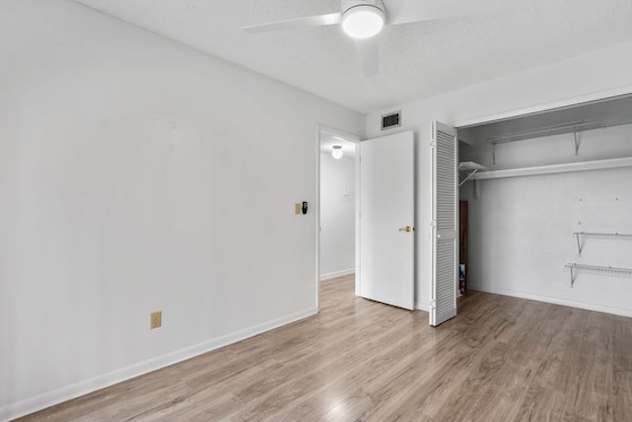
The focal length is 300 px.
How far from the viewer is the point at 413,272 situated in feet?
11.9

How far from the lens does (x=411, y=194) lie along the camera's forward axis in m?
3.56

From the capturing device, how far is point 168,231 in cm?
247

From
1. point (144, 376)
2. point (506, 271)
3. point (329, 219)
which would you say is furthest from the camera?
point (329, 219)

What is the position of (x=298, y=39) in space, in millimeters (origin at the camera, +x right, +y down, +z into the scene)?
(-124, -1361, 2388)

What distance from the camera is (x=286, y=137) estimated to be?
10.7 feet

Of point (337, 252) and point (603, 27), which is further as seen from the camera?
point (337, 252)

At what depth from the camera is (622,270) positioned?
3.26 m

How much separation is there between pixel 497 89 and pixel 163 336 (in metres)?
3.82

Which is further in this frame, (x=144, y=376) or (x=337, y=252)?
(x=337, y=252)

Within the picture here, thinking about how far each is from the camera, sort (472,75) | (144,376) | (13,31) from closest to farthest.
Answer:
1. (13,31)
2. (144,376)
3. (472,75)

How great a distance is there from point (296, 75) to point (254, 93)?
0.46 metres

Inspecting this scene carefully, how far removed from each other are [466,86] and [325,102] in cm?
161

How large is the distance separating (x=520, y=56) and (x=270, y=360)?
11.0 feet

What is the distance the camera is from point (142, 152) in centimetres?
233

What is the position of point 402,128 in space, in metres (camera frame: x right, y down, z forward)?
(1.13, -1.06, 3.84)

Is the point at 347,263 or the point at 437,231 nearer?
the point at 437,231

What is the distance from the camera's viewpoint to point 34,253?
1938 millimetres

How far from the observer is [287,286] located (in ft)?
10.8

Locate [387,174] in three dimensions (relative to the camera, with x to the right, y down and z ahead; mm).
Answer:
(924, -472, 3802)

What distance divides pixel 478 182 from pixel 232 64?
146 inches

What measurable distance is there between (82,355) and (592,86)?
14.4 feet

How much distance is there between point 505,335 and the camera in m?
2.84
